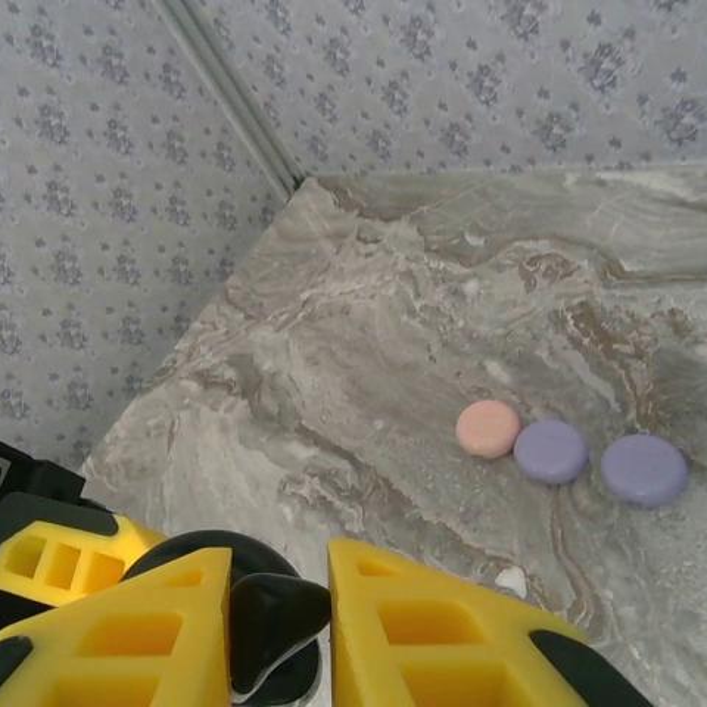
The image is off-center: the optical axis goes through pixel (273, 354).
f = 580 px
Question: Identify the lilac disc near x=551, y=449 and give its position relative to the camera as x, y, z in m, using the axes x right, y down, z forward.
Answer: (0.201, 0.069, 0.413)

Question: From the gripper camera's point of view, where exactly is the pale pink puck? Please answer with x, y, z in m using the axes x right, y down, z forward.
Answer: (0.170, 0.055, 0.452)

